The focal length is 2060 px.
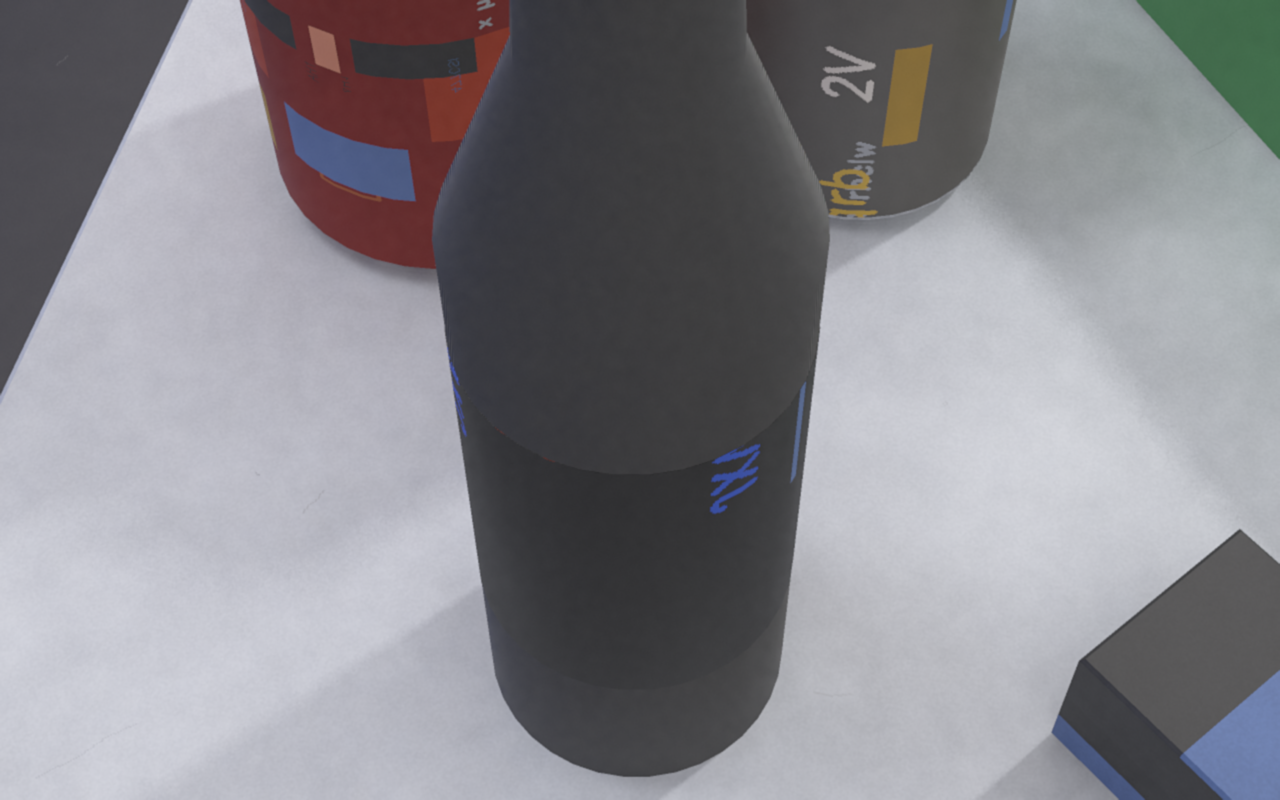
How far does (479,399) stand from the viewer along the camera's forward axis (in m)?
0.317

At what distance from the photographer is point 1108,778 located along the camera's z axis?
404 millimetres

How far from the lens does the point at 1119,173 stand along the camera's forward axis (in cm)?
49.4

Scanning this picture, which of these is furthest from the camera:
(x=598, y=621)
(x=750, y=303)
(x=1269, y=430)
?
(x=1269, y=430)

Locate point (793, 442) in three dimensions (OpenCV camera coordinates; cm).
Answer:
(2.5, 0.7, 33.4)

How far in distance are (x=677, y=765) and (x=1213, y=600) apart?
0.356 feet

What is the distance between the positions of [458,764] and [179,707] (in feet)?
0.192

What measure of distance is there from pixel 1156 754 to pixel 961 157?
0.156 m

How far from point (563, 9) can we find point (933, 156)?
0.227 metres

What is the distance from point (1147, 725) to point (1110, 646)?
0.054ft

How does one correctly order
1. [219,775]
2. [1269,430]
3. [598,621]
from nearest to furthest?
[598,621] → [219,775] → [1269,430]

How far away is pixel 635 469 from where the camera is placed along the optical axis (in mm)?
312

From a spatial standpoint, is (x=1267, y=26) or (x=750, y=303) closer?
(x=750, y=303)

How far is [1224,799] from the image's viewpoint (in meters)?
0.371

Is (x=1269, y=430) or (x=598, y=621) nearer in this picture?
(x=598, y=621)

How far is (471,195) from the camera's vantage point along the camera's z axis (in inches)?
11.50

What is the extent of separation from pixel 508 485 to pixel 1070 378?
0.177 meters

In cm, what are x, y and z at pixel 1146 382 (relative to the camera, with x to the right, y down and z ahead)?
(11.3, -0.4, 46.1)

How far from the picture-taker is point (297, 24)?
415mm

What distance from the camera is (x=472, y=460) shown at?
0.340 meters

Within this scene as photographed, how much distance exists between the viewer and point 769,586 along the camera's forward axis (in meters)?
0.368

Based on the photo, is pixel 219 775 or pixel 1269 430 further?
pixel 1269 430

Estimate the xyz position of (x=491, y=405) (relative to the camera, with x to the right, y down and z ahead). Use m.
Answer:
(-0.023, 0.001, 0.313)
